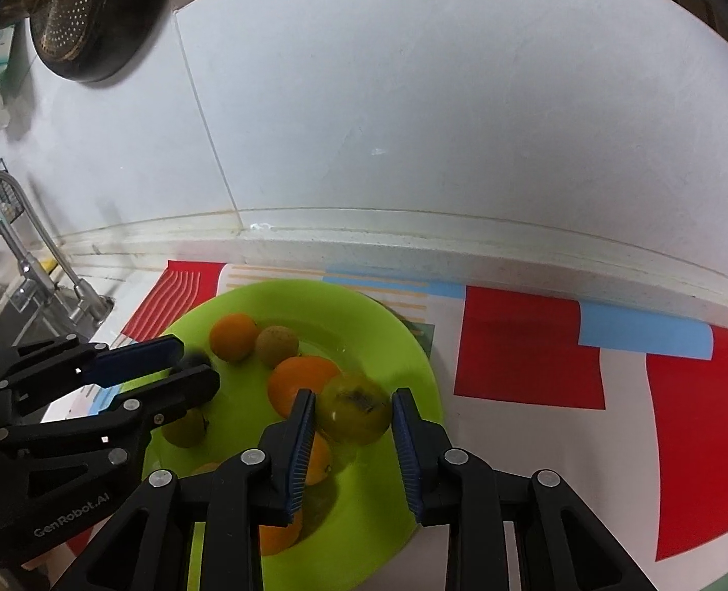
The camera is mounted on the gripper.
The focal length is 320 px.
farther item, the surface at (449, 302) vs the surface at (337, 529) = surface at (449, 302)
the surface at (384, 237) depth value (millimeters) = 218
the surface at (251, 54) compared to the surface at (589, 128), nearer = surface at (589, 128)
range to the surface at (117, 374) (millimeters) = 116
the surface at (594, 429) distance from lens (millimeters) = 137
